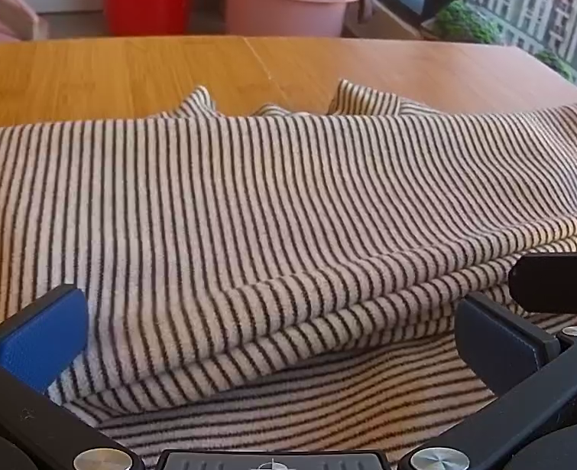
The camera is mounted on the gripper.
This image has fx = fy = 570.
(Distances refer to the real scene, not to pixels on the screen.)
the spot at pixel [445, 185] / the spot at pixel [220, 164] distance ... 8.4 cm.
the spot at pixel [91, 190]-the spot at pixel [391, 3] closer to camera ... The spot at pixel [91, 190].
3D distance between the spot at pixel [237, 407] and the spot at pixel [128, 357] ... 3.3 cm.
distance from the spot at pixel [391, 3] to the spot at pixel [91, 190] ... 162.1 cm.
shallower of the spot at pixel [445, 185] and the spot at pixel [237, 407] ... The spot at pixel [237, 407].
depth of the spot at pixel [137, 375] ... 14.3 cm.
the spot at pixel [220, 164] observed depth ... 18.3 cm.
